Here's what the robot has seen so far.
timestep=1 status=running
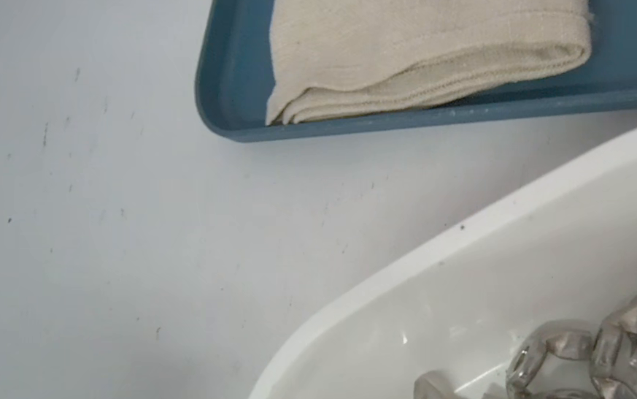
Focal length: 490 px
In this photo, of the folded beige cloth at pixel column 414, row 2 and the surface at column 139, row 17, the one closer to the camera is the folded beige cloth at pixel column 414, row 2.
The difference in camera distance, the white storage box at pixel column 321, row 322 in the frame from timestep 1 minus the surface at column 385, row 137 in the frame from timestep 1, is -9.1 centimeters.
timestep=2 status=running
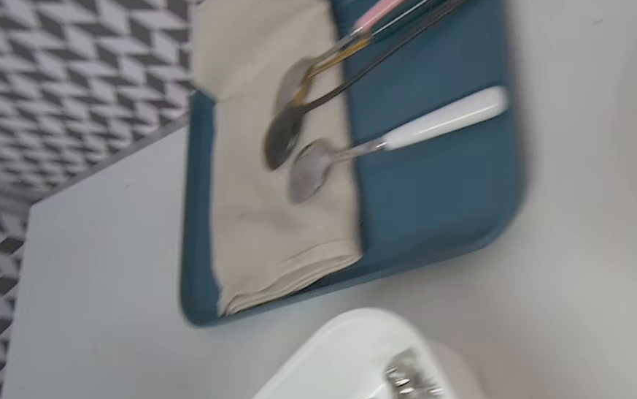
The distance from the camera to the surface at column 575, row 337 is 21.2 centimeters.
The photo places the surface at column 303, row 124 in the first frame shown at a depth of 21.3 centimeters.
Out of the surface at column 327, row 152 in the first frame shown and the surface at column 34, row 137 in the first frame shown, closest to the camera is the surface at column 327, row 152 in the first frame shown.
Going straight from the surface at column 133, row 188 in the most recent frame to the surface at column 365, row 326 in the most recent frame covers 36.7 centimeters.
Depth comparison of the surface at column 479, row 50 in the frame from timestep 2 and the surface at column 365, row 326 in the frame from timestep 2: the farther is the surface at column 479, row 50 in the frame from timestep 2.
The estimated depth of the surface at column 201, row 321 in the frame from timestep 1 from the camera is 23.2 centimeters.
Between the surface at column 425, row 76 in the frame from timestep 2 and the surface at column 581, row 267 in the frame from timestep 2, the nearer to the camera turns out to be the surface at column 581, row 267 in the frame from timestep 2.
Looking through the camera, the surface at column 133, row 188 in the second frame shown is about 54.4 centimeters away.
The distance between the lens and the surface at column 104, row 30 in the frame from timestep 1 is 35.9 centimeters.
